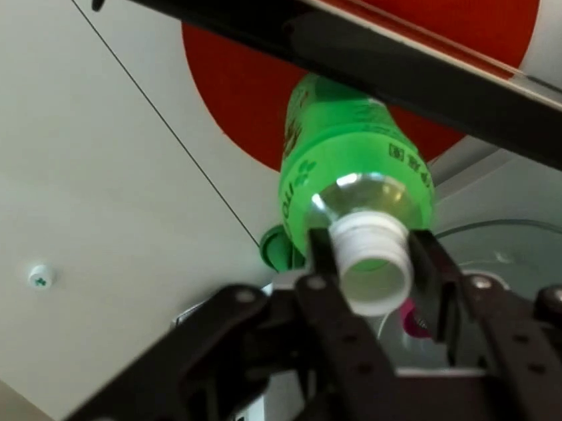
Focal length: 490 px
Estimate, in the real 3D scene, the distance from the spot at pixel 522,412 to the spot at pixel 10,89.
roughly 23 in
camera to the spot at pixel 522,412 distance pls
roughly 3 in
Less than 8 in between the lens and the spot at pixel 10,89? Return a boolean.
false
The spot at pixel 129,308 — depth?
roughly 27 in
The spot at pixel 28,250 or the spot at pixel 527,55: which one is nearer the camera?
the spot at pixel 527,55
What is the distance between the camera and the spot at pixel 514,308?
roughly 5 in
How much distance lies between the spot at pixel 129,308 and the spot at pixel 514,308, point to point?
roughly 25 in
